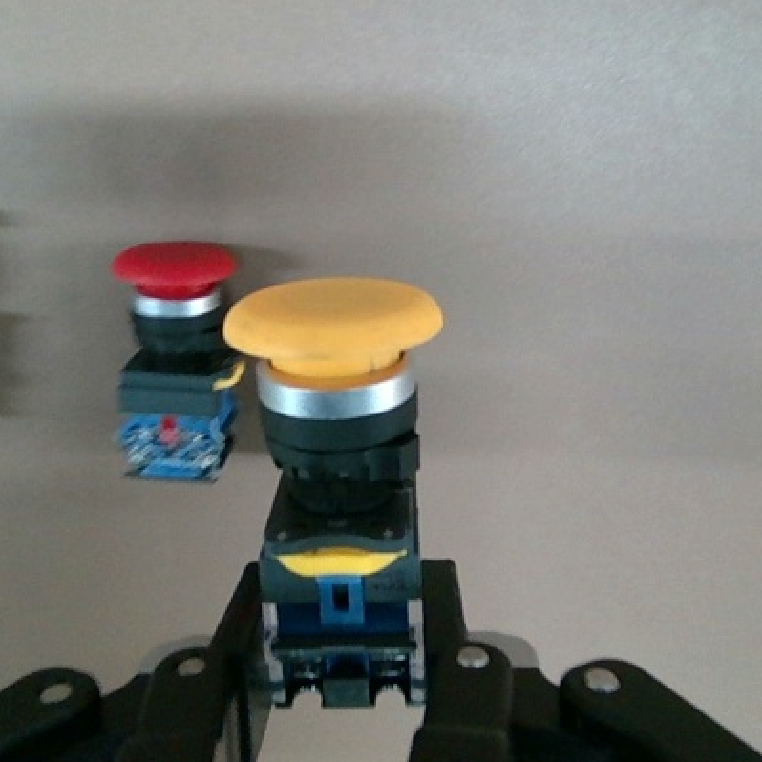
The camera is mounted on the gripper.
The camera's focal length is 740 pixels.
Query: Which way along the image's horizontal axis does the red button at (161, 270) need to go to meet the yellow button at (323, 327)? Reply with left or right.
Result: right
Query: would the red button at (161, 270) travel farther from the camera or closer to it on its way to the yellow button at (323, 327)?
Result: closer
